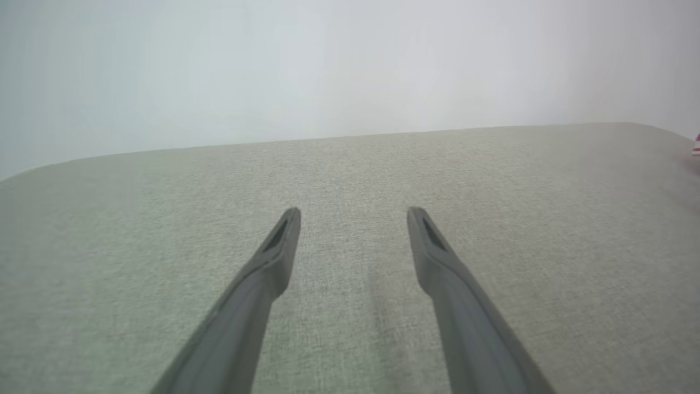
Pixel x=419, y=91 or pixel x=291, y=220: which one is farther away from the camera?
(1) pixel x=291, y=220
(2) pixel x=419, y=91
(2) pixel x=419, y=91

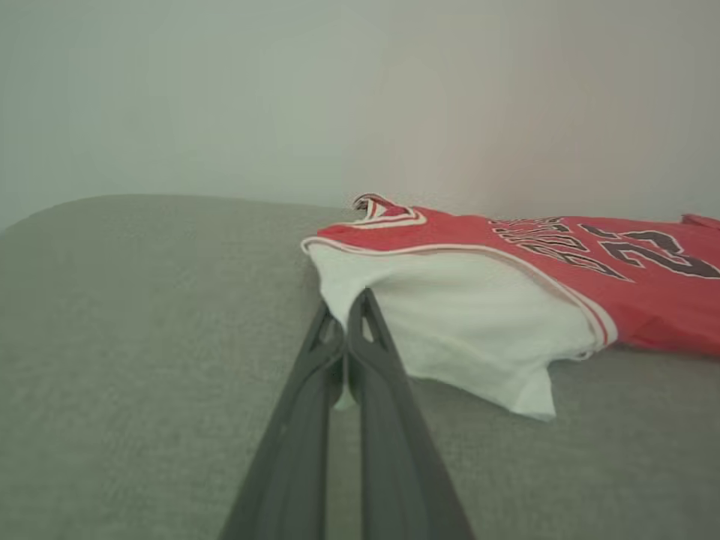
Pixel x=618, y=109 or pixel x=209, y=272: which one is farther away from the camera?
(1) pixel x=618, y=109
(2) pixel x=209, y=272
(1) pixel x=618, y=109

